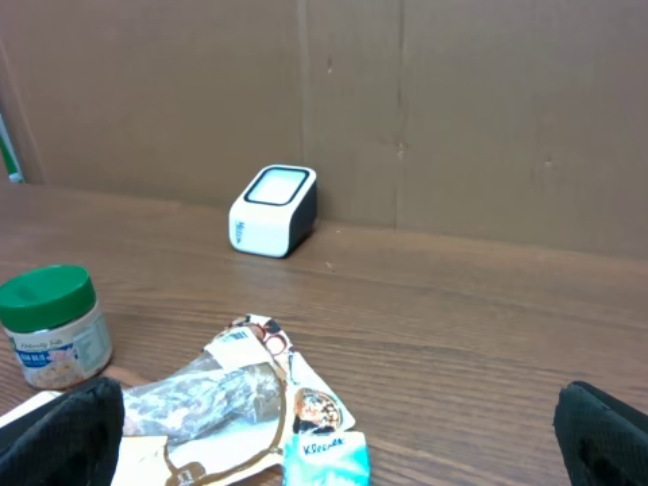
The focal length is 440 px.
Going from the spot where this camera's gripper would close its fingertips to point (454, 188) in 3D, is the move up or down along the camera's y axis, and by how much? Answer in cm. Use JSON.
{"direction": "up", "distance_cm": 11.0}

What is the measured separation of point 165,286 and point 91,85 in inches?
18.50

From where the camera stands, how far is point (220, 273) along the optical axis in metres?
0.546

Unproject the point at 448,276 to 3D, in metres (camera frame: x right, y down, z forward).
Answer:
(0.150, 0.039, 0.516)

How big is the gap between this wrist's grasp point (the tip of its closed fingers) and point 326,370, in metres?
0.294

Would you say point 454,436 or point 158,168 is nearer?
point 454,436

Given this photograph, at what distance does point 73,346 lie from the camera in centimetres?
35.2

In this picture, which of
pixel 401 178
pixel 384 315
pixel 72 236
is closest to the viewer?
pixel 384 315

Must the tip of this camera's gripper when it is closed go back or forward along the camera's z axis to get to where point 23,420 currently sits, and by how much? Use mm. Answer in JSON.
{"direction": "back", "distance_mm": 21}

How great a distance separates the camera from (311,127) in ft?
2.110

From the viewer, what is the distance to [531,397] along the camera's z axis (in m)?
0.338

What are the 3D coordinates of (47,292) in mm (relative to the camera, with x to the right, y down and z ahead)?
(-216, 39, 354)

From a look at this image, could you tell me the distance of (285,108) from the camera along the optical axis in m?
0.648

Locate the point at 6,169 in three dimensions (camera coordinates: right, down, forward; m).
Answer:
(-0.721, -0.167, 1.031)

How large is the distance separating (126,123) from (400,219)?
50.9 cm

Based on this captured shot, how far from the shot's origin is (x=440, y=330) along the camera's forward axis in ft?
1.389

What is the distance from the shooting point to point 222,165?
73.6 centimetres

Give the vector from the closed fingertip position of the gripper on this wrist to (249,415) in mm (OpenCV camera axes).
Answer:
(-58, 87, 218)

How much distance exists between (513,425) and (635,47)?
426 millimetres

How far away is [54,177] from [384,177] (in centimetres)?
69.8

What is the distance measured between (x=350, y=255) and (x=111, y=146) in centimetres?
52.7

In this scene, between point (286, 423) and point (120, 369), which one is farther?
point (120, 369)

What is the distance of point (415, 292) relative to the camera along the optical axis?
488mm

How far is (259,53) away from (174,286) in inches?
13.70

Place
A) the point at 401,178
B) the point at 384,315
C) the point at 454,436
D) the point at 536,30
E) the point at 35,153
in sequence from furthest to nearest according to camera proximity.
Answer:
the point at 35,153 → the point at 401,178 → the point at 536,30 → the point at 384,315 → the point at 454,436

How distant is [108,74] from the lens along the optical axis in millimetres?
755

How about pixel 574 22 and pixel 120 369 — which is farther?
pixel 574 22
